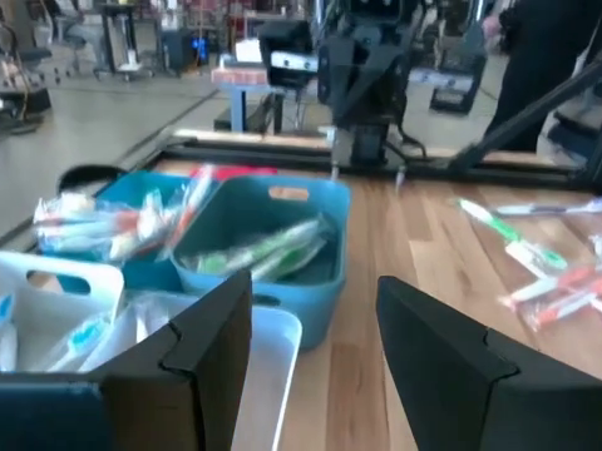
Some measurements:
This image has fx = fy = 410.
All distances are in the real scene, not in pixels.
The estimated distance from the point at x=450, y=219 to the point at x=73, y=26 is 211.5 inches.
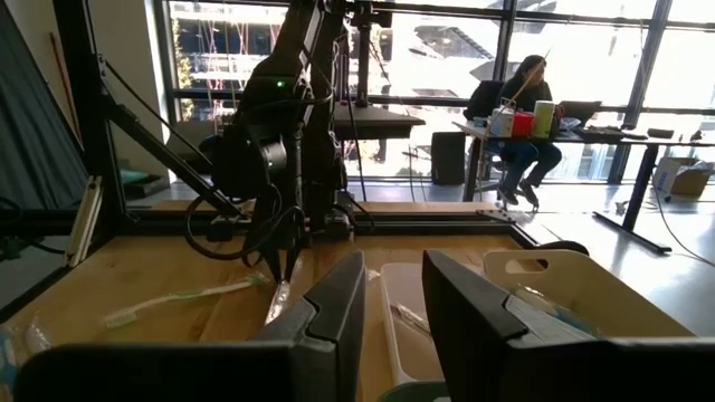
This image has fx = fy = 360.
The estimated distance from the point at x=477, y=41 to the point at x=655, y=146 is 66.9 inches.
